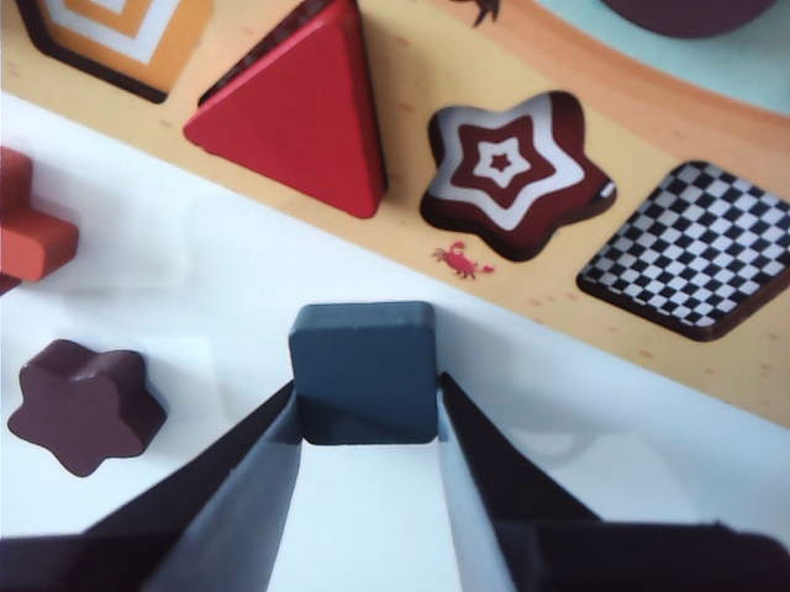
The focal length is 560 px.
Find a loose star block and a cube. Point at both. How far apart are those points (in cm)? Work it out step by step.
Loose star block: pixel (84, 400), depth ≈ 12.7 cm
Cube: pixel (365, 368), depth ≈ 11.9 cm
Gap across the image ≈ 6.5 cm
Depth gap = 12.7 - 11.9 = 0.8 cm
Distance = sqrt(gap across the image^2 + depth gap^2) = sqrt(6.5^2 + 0.8^2) = 6.5 cm
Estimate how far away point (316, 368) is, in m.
0.120
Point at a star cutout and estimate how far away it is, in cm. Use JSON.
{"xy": [512, 168], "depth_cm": 10.0}
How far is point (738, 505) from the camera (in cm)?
14.9
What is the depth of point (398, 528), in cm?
15.8
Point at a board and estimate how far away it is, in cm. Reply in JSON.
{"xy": [407, 185], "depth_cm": 10.2}
